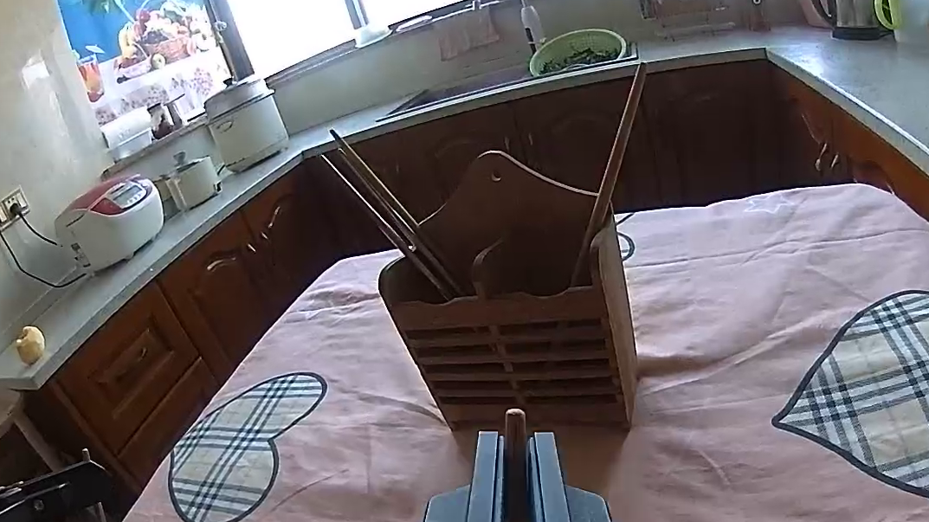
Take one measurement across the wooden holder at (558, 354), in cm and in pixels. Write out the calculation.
Actual span ~ 17.6 cm
Edge pixels: (506, 410), (509, 156)
Span in pixels = sqrt((509 - 506)**2 + (410 - 156)**2) = 254 px
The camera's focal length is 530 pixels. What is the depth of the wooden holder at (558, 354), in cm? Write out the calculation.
Depth = focal length * actual span / span in pixels = 530 * 17.6 / 254 = 36.7 cm
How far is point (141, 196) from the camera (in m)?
1.16
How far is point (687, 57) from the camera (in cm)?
122.0
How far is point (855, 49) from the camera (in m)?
0.96
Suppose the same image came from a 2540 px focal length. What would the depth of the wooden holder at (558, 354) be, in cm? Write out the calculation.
Depth = focal length * actual span / span in pixels = 2540 * 17.6 / 254 = 176.0 cm
